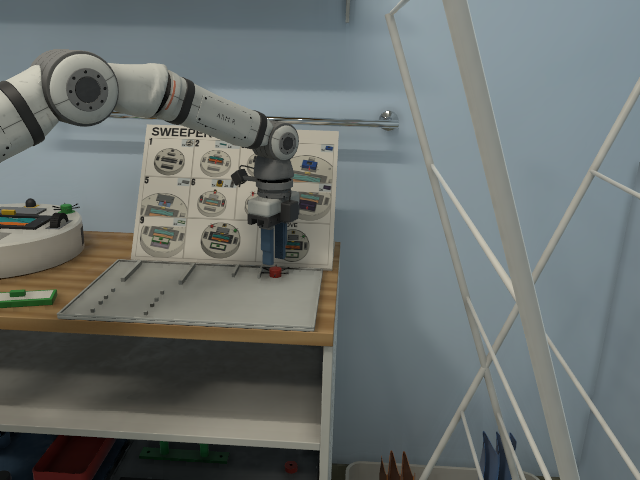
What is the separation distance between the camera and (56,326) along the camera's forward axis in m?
0.972

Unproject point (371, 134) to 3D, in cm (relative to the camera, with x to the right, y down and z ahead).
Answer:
(12.4, -25.4, 141.4)

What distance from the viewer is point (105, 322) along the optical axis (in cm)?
96.4

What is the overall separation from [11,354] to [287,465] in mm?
643

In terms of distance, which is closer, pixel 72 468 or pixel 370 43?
pixel 72 468

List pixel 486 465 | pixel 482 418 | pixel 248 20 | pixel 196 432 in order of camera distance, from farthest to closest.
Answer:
pixel 482 418 → pixel 486 465 → pixel 248 20 → pixel 196 432

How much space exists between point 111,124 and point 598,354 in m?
1.385

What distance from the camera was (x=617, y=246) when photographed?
146.5 cm

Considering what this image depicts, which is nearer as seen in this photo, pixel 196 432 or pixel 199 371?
pixel 196 432

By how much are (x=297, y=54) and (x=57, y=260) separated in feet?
2.280

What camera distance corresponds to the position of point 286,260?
1.214 metres

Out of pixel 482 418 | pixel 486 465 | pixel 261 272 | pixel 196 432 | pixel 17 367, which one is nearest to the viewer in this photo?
pixel 196 432

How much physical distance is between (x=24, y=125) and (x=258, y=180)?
1.461ft

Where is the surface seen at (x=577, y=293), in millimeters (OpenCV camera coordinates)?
(660, 137, 1510)

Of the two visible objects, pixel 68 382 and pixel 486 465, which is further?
pixel 486 465

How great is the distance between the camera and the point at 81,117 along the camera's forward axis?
0.783 metres

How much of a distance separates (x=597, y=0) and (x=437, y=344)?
90.5cm

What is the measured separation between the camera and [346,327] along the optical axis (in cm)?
157.7

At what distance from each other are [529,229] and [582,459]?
2.298 feet

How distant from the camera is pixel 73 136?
57.39 inches

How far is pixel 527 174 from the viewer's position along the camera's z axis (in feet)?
4.667

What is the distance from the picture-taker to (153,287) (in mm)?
1088

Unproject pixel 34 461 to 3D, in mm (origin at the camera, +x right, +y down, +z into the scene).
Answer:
(-608, 472, 1254)
